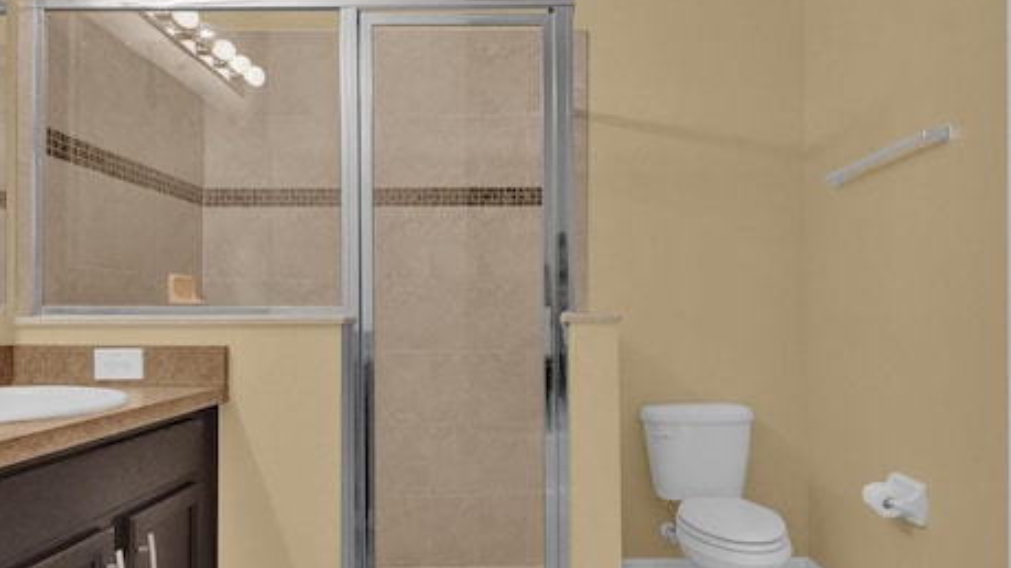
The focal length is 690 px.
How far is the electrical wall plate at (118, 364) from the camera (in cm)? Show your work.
Edge pixels: (93, 364), (144, 364)
Real size ≈ 13.2 cm
Size in the image = 144 - 93 = 51 px
Distance from the camera = focal length · real size / size in the image = 690 · 13.2 / 51 = 178.6 cm
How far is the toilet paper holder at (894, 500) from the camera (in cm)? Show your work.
Edge pixels: (862, 487), (928, 505)
Real size ≈ 19.8 cm
Size in the image = √((928 - 862)² + (505 - 487)²) = 68 px
Distance from the camera = focal length · real size / size in the image = 690 · 19.8 / 68 = 200.9 cm
